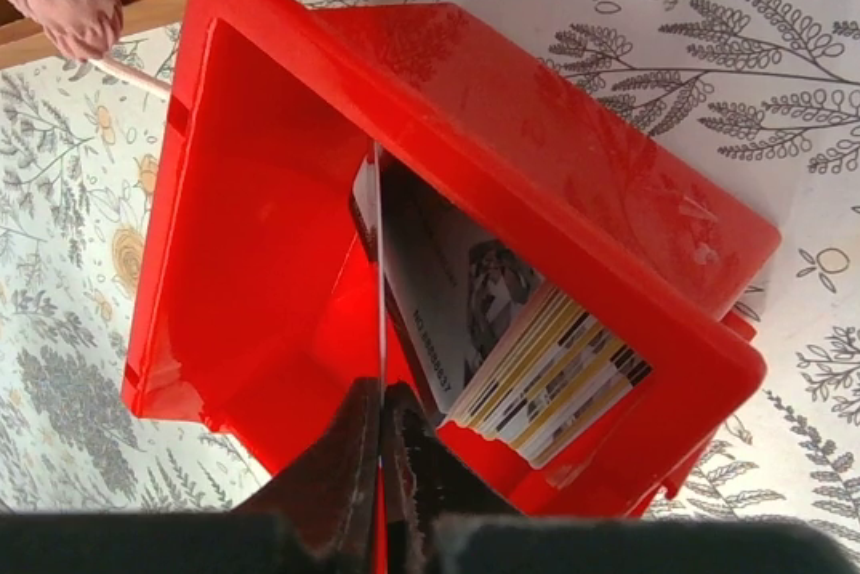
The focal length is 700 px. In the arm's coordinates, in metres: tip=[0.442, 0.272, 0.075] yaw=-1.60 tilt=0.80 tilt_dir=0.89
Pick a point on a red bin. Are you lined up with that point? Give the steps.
Red bin: at (247, 236)
Spot straight below the gripper: (436, 359)
Error right in the image ≈ -0.063 m
Error up in the image ≈ 0.018 m
Image right, in the arm's axes = (cos(yaw), sin(yaw)) = (cos(-1.60), sin(-1.60)) = (-0.029, -1.000)
Image up, in the arm's axes = (-sin(yaw), cos(yaw)) = (1.000, -0.029)
Move = error right * image right + error up * image up = -0.063 * (-0.029, -1.000) + 0.018 * (1.000, -0.029) = (0.020, 0.062) m
Target = tip + move = (0.442, 0.272) + (0.020, 0.062) = (0.462, 0.334) m
Distance to move = sqrt(0.020^2 + 0.062^2) = 0.065 m
Lined up (within 0.02 m)? 0.065 >= 0.02, so no
